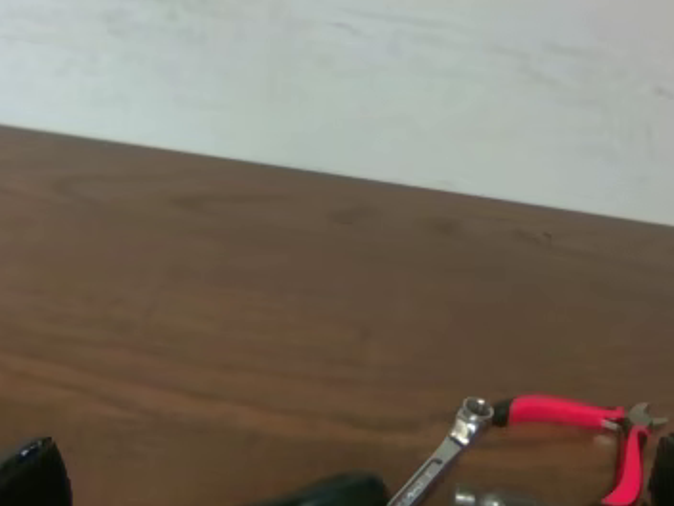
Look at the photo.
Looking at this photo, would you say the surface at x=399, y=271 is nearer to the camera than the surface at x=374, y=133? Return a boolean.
True
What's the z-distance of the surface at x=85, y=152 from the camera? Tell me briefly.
That's 58.4 centimeters.
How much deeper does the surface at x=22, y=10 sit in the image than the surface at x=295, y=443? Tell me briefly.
Roughly 24.0 centimeters.
